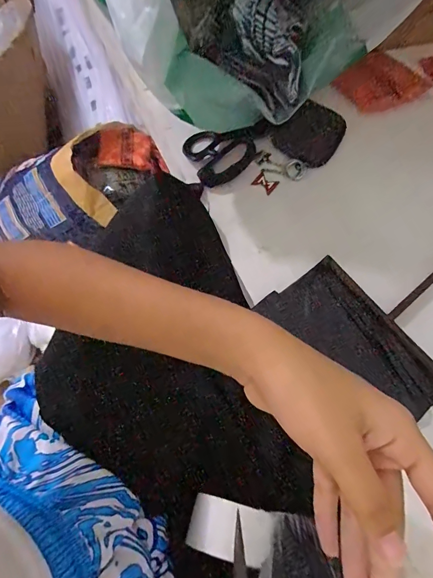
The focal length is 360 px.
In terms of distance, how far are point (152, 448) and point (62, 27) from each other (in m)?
1.319

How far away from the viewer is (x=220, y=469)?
39.8cm

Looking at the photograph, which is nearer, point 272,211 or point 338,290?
point 338,290

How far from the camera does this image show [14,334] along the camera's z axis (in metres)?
1.152

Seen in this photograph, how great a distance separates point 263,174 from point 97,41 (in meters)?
0.912

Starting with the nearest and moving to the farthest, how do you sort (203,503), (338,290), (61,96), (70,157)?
1. (203,503)
2. (338,290)
3. (70,157)
4. (61,96)

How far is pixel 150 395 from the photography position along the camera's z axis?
1.368 ft

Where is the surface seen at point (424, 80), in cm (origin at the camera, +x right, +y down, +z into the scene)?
(32.0, -32.1, 56.0)

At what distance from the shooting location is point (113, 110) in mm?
1107

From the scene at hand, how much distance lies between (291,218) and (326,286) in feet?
0.366

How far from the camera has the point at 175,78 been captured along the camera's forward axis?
41.3 cm

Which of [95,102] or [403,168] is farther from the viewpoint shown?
[95,102]

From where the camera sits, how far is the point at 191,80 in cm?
42.5

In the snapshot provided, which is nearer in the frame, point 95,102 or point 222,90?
point 222,90

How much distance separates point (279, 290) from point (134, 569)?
12.01 inches

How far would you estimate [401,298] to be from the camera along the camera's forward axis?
0.428m

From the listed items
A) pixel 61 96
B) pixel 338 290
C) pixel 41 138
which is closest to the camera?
pixel 338 290

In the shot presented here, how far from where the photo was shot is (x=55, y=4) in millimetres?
1108

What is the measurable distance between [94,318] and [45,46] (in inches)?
56.04

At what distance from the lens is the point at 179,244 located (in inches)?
18.99

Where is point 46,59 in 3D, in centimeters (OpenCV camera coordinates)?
(-59.8, -80.8, 128.4)

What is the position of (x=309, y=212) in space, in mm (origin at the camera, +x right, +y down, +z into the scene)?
(124, -101, 485)

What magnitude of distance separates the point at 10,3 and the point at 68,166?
0.646 metres
